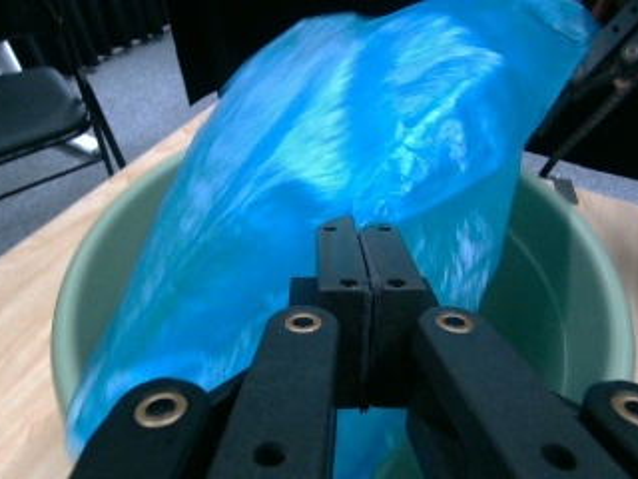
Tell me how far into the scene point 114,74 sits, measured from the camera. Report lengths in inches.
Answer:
83 in
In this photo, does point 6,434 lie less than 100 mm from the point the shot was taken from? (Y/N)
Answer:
N
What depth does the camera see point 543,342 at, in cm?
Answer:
19 cm
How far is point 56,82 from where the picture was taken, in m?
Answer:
1.11 m
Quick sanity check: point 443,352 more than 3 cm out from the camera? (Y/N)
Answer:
Y
